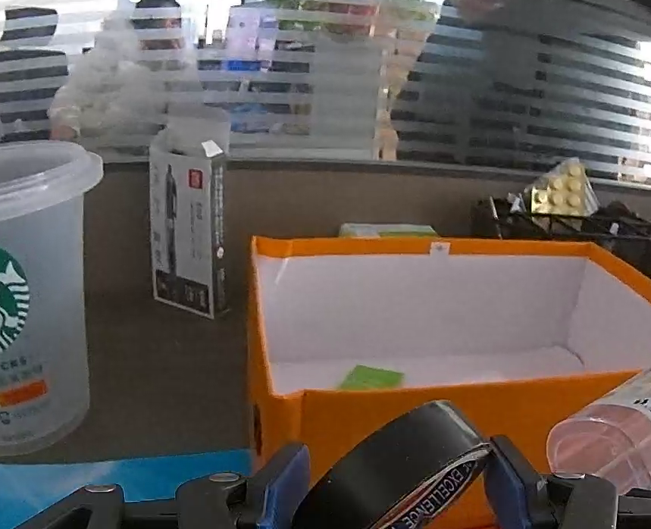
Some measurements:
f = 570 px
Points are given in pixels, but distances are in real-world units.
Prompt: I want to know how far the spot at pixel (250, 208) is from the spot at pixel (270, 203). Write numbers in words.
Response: Two centimetres.

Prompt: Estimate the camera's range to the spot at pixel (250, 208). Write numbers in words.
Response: Fifty-four centimetres.

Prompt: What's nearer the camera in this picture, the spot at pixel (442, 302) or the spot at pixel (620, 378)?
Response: The spot at pixel (620, 378).

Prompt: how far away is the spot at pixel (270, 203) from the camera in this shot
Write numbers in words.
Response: Fifty-four centimetres.

